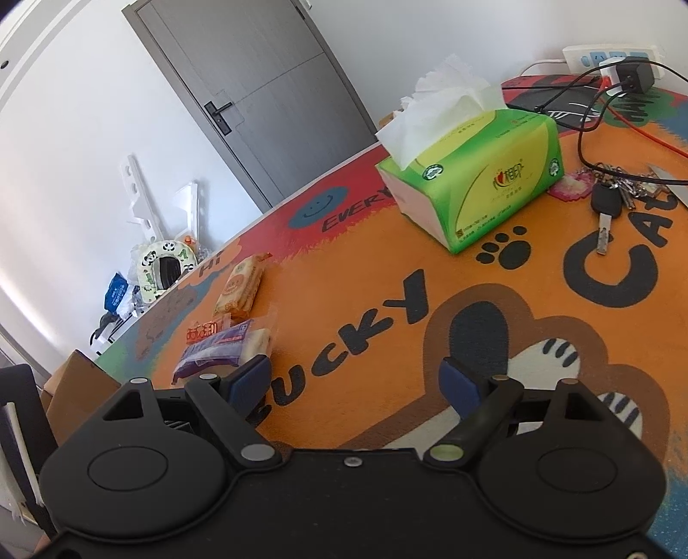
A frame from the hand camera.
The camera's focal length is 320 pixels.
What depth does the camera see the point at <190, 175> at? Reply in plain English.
Seen from the camera, the point at <190, 175> lies at a depth of 5 ft.
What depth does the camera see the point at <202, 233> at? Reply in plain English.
Seen from the camera, the point at <202, 233> lies at a depth of 6 ft.
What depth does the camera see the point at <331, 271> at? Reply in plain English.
Seen from the camera, the point at <331, 271> lies at a depth of 1 ft.
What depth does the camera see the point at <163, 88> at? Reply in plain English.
Seen from the camera, the point at <163, 88> lies at a depth of 4 ft.
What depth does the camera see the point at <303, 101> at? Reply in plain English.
Seen from the camera, the point at <303, 101> lies at a depth of 5 ft.
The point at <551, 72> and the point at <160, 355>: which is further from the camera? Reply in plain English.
In terms of distance to the camera, between the point at <551, 72> and the point at <160, 355> the larger belongs to the point at <551, 72>.
